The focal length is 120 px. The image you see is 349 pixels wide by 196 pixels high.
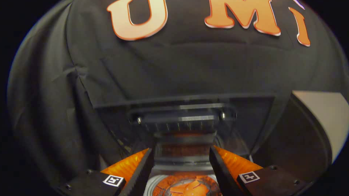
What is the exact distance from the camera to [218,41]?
430 millimetres

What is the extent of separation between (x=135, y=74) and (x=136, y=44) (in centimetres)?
18.9

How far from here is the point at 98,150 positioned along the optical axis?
714mm

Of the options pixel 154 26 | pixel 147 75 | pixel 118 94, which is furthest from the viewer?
pixel 118 94

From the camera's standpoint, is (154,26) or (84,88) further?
(84,88)

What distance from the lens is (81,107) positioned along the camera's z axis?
1.949 feet

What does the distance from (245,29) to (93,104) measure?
95.2cm

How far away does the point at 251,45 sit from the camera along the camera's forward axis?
1.318 feet

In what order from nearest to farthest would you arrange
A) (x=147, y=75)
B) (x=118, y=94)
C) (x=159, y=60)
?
1. (x=159, y=60)
2. (x=147, y=75)
3. (x=118, y=94)

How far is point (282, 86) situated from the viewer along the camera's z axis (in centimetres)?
46.8

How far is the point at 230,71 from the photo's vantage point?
1.641 feet

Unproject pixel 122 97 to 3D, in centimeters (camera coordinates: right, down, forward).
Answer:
(-33.3, -0.8, 71.8)

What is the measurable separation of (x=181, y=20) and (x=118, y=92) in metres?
0.58

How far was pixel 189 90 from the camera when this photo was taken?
1.978ft

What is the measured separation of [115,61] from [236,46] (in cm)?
61.6

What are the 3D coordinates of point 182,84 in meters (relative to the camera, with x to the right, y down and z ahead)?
(0.038, -0.075, 0.591)

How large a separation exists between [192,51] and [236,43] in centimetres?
19.8

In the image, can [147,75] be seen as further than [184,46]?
Yes

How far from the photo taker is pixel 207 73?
530mm

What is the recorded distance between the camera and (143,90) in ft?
2.16

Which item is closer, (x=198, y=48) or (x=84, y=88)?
(x=198, y=48)

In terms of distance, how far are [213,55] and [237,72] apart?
14.6cm

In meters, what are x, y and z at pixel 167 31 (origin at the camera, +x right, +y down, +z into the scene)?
(-0.036, -0.332, 0.443)
